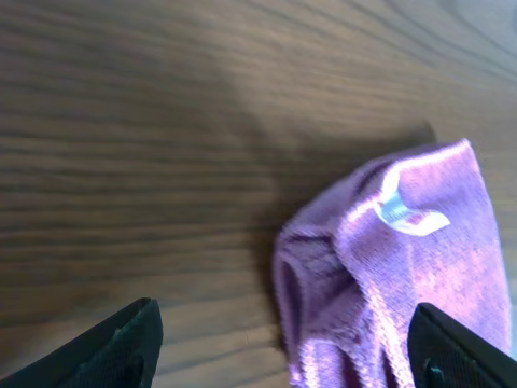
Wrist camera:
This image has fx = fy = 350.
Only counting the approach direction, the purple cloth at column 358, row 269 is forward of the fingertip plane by 3 cm.
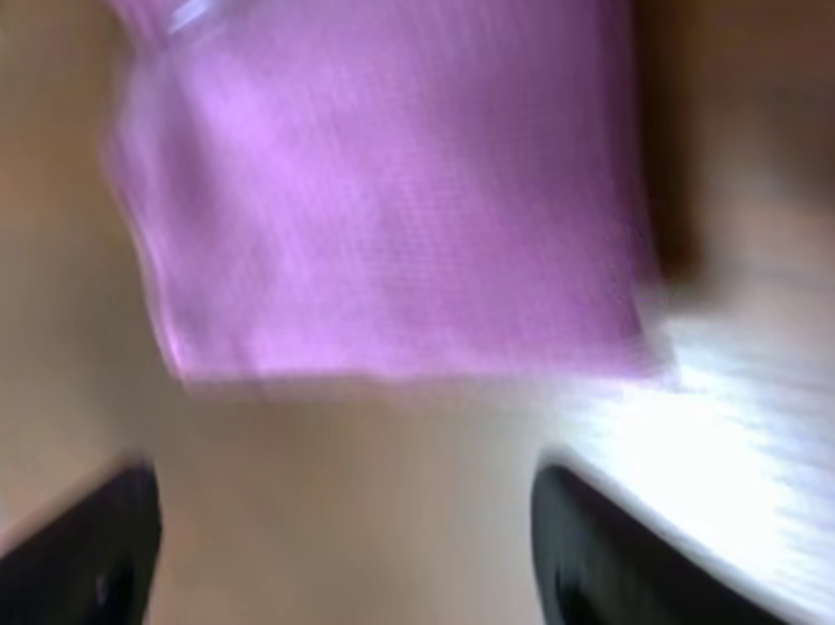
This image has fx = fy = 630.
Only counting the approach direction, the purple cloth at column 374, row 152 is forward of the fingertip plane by 6 cm.
